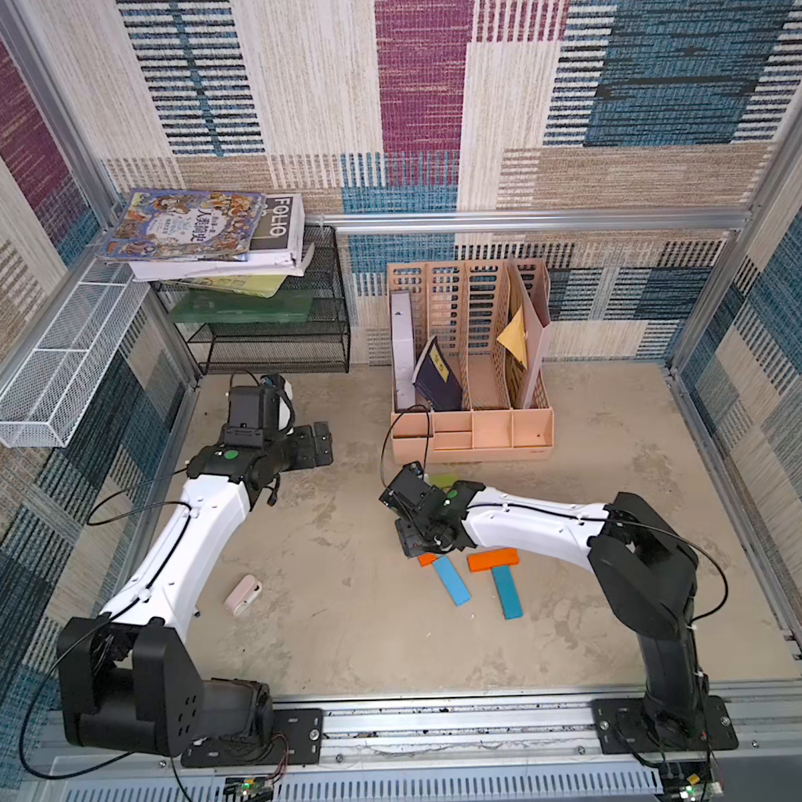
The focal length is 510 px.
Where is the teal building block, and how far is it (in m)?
(510, 603), 0.876 m
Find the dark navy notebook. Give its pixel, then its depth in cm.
(434, 376), 106.6 cm
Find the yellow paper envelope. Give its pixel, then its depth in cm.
(512, 337), 92.5 cm
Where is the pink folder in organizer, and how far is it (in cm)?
(532, 279), 108.6 cm
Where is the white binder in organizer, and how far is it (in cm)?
(402, 301), 106.5 cm
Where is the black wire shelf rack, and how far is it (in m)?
(320, 345), 1.219 m
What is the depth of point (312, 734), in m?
0.749
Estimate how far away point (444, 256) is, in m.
1.042
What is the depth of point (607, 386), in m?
1.212
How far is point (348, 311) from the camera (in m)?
1.139
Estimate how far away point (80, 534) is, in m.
0.857
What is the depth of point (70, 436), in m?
0.680
